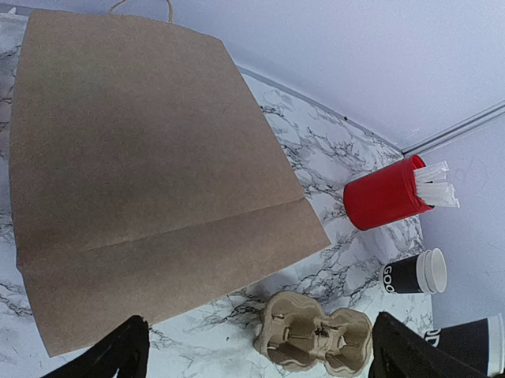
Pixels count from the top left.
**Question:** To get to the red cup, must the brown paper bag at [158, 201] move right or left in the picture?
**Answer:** right

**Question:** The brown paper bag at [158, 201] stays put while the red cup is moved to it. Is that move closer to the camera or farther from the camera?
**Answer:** closer

